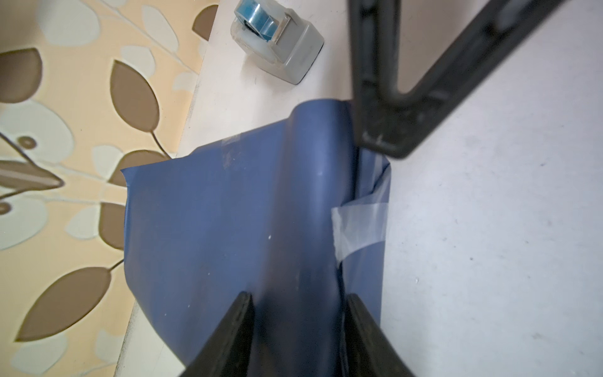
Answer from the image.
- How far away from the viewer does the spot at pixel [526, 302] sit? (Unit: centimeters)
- Roughly 9.5cm.
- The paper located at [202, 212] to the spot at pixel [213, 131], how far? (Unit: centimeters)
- About 22.9cm, straight-line.
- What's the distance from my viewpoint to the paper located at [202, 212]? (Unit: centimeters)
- Roughly 14.6cm.
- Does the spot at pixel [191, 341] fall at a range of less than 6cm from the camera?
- No
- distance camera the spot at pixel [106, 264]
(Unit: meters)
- Depth: 0.365m.
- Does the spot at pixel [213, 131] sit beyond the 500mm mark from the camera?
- No
